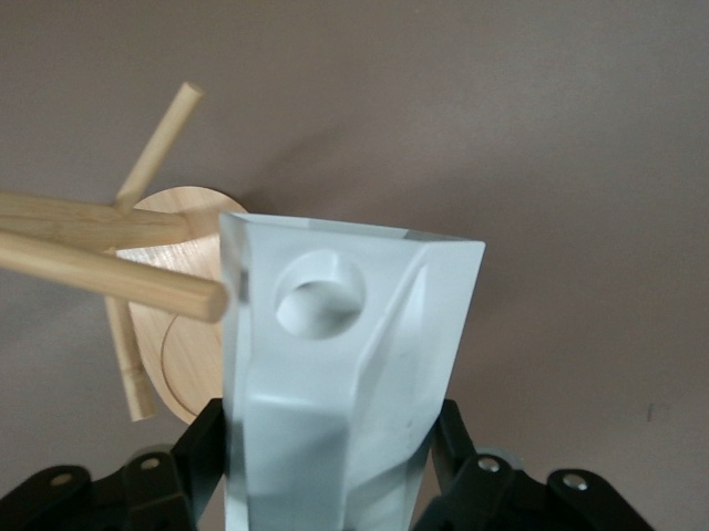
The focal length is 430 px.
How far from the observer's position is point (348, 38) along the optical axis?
36.5 cm

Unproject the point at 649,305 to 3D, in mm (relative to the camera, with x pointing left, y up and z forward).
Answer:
(-295, -36, 430)

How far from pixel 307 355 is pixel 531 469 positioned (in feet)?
1.35

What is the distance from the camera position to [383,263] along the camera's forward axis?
11.3 cm

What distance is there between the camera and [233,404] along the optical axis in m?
0.12

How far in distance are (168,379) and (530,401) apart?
33.8 centimetres

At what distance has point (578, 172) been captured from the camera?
0.41 m

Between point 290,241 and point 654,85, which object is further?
point 654,85

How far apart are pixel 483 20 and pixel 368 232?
0.34 meters

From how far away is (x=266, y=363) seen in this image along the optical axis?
109 mm

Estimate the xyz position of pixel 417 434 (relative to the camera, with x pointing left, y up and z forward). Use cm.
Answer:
(-1.8, -5.1, 13.3)

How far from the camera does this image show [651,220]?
42.2 centimetres

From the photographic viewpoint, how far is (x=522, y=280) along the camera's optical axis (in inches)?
16.07

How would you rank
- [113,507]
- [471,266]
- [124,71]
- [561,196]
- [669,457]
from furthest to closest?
[669,457] → [561,196] → [124,71] → [471,266] → [113,507]

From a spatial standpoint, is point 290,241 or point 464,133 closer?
point 290,241

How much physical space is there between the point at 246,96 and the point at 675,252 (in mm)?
438

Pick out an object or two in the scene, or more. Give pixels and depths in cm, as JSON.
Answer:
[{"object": "cup", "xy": [332, 366], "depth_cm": 10.9}]

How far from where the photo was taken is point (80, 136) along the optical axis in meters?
0.34
